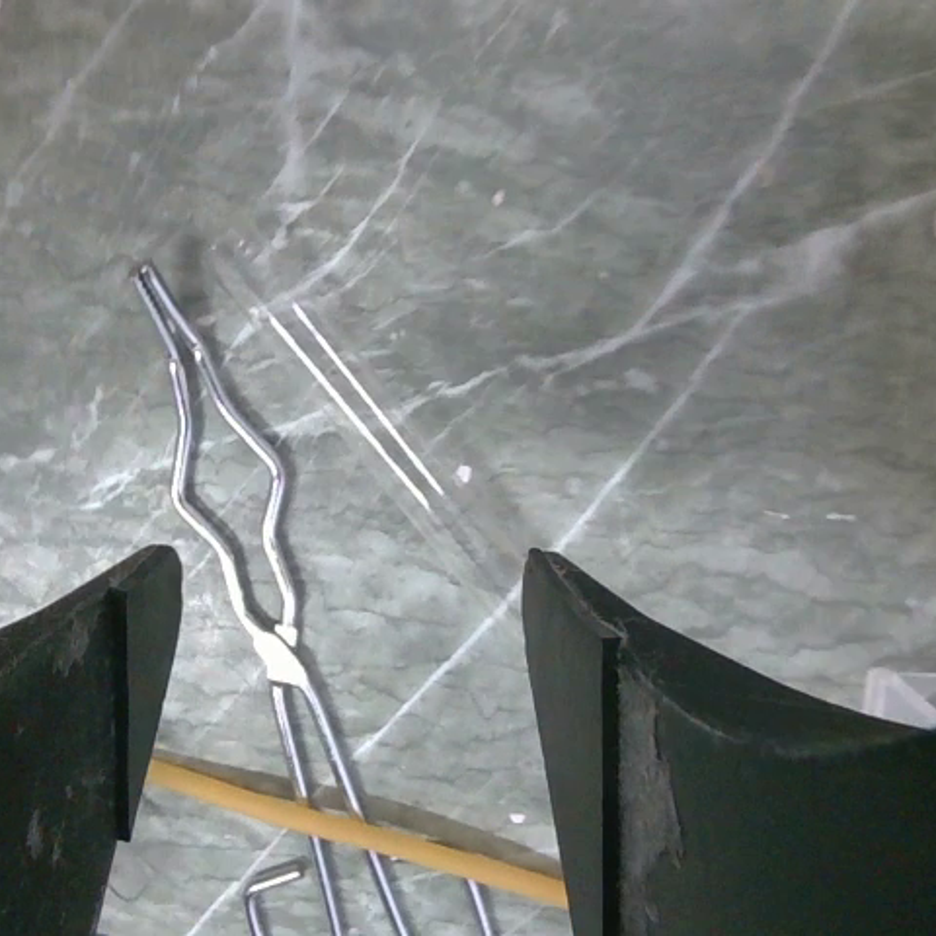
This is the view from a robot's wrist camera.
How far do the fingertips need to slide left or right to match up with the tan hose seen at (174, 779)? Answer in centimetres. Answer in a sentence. Measured left/right from the fingertips, the tan hose seen at (174, 779) sits 5.8cm left.
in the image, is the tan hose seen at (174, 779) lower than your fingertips Yes.
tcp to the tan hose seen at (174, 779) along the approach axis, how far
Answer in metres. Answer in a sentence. Counting only the direction the gripper points, the tan hose seen at (174, 779) is ahead of the jaw tips by 0.011m.
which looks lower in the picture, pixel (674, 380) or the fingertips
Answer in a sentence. The fingertips are lower in the picture.
